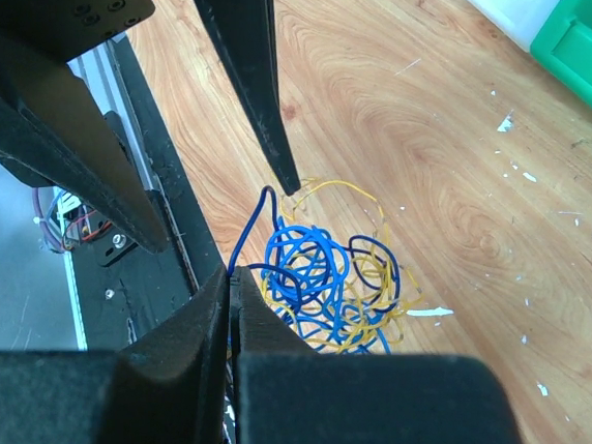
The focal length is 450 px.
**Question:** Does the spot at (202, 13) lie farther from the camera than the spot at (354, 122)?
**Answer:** No

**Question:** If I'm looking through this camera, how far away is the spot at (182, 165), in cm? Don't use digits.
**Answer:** Forty-five centimetres

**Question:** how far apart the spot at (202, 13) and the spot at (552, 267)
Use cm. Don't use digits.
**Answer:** Twenty-four centimetres

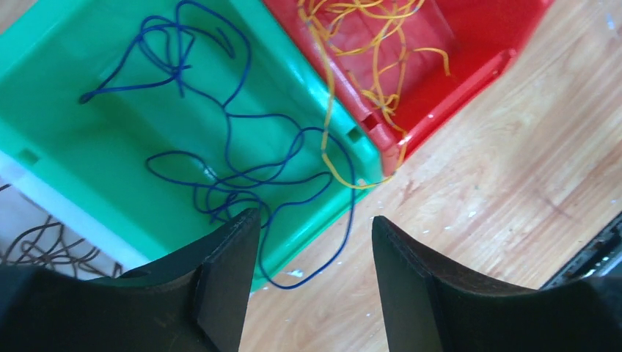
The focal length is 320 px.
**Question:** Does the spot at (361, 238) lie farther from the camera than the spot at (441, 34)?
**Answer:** Yes

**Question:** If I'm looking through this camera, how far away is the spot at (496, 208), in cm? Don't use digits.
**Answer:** Twenty-nine centimetres

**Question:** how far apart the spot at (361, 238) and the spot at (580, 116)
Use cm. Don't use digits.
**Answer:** Twenty-three centimetres

